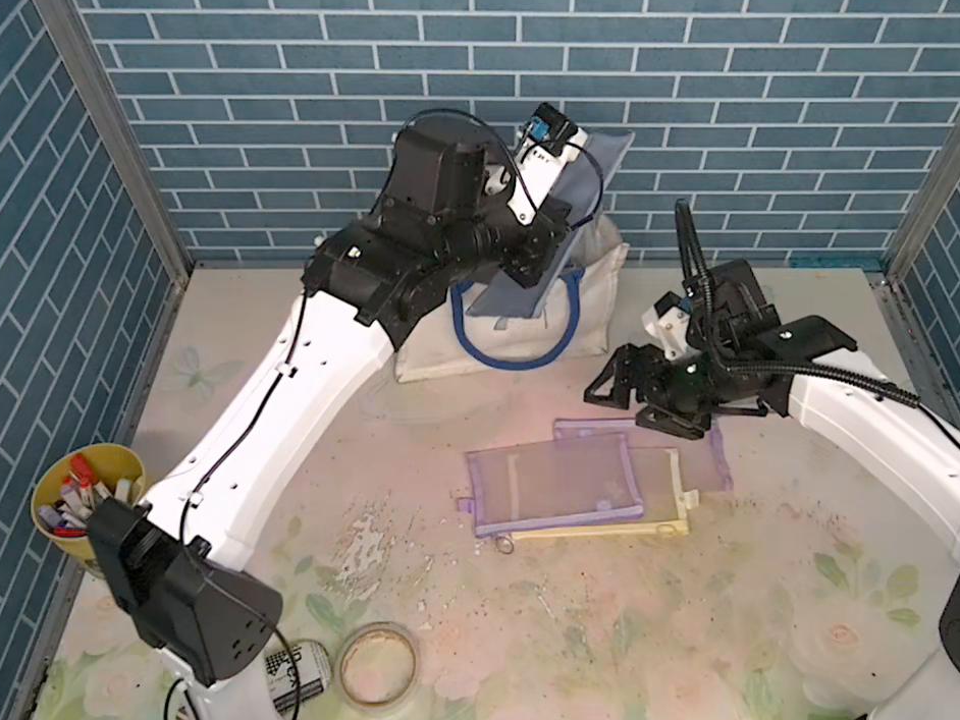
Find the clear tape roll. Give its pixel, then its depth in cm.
(377, 667), 83.5 cm
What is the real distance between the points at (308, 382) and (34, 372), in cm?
59.4
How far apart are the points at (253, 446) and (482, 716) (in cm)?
49.9
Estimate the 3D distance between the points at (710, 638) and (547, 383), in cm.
39.3
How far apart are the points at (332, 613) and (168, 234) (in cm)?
67.0
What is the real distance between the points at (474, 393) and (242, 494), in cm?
63.2
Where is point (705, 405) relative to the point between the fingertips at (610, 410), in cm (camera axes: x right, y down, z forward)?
7.8, -1.7, -11.1
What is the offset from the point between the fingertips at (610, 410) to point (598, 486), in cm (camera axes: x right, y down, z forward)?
0.0, 11.0, 12.1
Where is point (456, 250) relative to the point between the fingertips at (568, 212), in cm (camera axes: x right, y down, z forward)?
-9.8, 5.2, -14.4
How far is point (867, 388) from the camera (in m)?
0.561
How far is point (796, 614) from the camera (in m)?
0.880
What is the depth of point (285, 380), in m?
0.482
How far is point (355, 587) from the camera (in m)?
0.894
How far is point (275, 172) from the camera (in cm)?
112.0
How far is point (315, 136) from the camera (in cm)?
107.7
